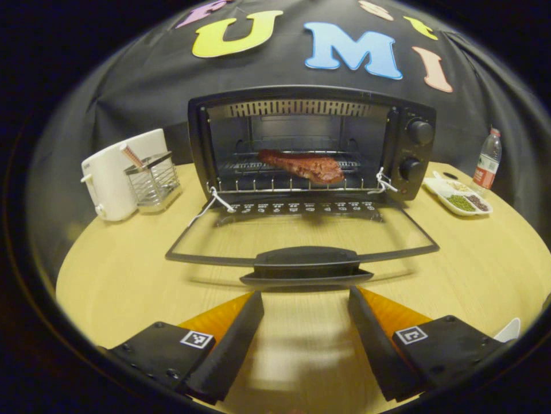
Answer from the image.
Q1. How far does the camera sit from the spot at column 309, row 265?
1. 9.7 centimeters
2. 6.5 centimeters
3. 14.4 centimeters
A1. 3

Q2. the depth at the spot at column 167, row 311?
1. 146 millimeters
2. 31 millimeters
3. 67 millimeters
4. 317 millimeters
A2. 1

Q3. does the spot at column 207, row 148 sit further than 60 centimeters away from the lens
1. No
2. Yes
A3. 1

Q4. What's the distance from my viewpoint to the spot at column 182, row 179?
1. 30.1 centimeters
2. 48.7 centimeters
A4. 2

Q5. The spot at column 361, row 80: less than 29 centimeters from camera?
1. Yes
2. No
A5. 2

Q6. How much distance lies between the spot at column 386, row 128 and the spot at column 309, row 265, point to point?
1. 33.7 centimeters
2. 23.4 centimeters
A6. 2

